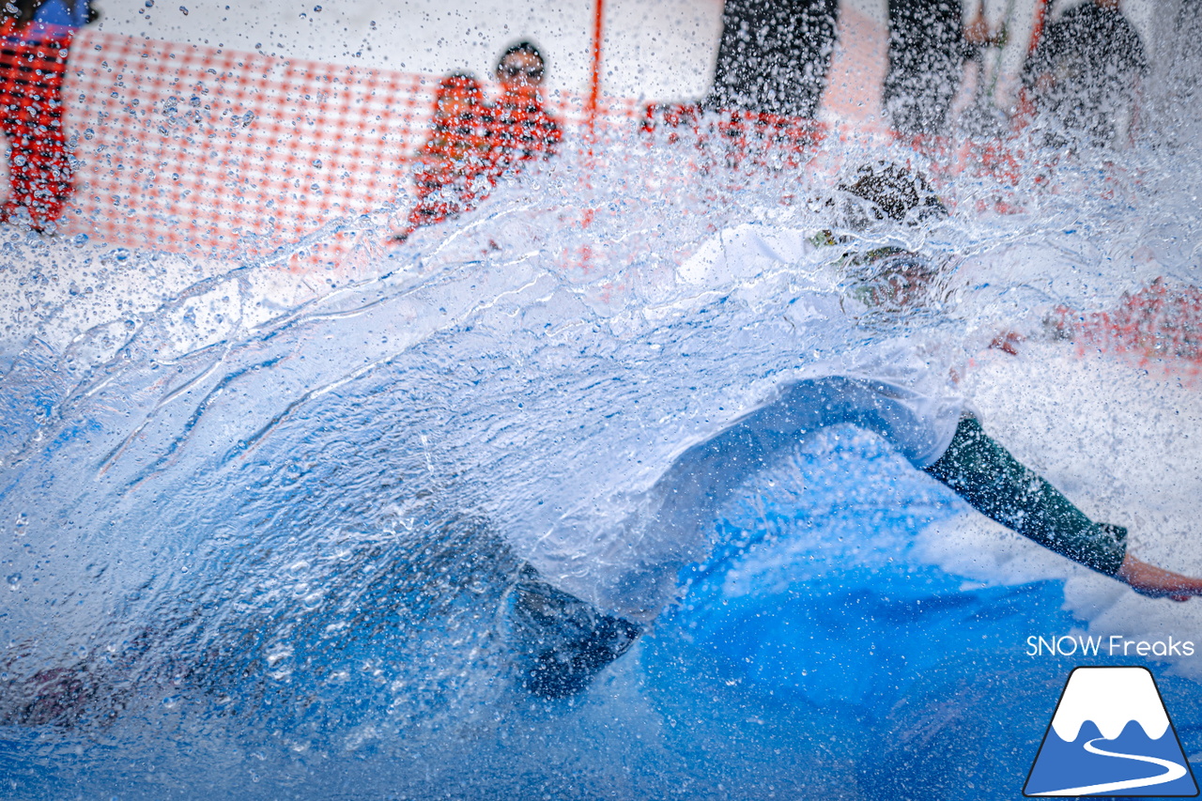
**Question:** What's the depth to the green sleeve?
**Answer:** It's about 1.37 metres away.

